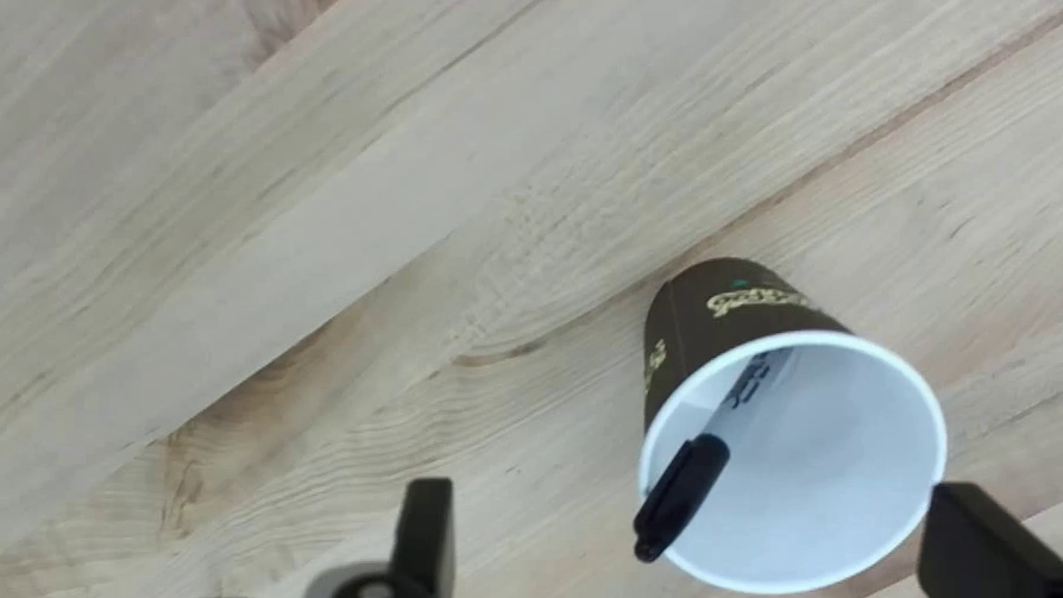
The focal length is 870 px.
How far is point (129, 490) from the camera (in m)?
0.39
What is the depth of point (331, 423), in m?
0.37
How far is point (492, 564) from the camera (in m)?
0.41
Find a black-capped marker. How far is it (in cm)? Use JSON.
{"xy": [683, 496], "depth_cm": 25.6}
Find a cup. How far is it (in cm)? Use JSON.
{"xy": [712, 304], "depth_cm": 28.4}
